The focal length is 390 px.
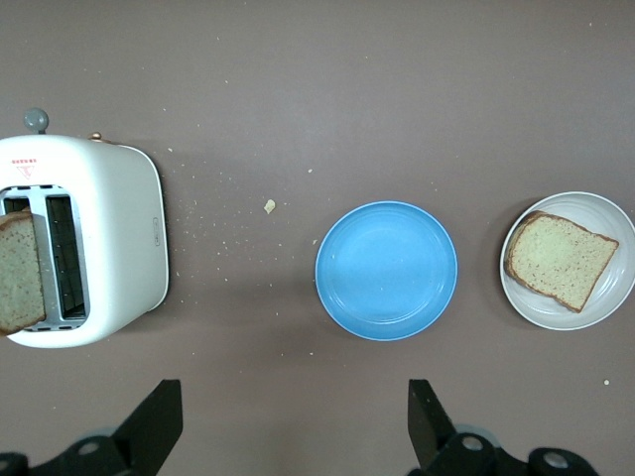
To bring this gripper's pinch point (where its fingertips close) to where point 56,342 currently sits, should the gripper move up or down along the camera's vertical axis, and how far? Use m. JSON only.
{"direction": "down", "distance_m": 0.043}

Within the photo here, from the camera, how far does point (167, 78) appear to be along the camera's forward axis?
1.704 ft

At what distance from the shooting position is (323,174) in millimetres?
539

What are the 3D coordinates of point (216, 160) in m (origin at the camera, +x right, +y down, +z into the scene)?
(-0.145, -0.114, 0.534)

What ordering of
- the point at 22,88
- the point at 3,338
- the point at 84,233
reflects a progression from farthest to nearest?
the point at 3,338
the point at 22,88
the point at 84,233

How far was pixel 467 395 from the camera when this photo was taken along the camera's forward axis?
584 mm

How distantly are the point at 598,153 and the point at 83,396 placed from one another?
2.740ft

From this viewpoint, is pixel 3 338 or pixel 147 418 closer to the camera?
pixel 147 418

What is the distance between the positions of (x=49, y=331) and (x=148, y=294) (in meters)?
0.11

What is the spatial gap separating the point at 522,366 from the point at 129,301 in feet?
1.83

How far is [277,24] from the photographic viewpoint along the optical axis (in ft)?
1.68

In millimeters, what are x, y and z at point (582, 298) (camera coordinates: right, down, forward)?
(373, 81, 543)

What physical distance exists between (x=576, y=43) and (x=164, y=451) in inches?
25.93

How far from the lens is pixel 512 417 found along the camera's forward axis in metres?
0.59

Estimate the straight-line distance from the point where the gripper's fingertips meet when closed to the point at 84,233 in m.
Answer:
0.32

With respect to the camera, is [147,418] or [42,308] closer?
[147,418]

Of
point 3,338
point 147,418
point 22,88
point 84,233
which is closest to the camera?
point 147,418

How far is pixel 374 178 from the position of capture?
54.1cm

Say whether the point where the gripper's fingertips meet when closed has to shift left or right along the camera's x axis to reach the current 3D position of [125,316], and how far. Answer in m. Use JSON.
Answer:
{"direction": "left", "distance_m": 0.210}

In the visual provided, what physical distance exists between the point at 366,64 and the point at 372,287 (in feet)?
1.01

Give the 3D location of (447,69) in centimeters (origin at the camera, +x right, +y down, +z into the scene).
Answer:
(17.4, -23.6, 52.3)

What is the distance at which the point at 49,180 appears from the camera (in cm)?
37.7

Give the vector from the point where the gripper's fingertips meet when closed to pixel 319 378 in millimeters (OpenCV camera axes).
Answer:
(9, 143, 414)

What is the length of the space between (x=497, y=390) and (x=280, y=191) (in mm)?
444

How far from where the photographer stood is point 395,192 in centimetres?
54.4

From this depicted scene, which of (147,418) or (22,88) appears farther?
(22,88)

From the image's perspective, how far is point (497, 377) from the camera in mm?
581
